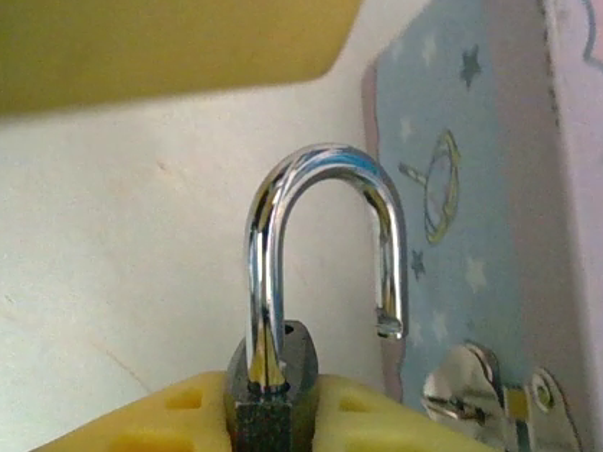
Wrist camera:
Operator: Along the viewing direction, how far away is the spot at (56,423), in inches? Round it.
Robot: 5 in.
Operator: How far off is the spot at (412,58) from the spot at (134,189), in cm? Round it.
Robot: 7 cm.
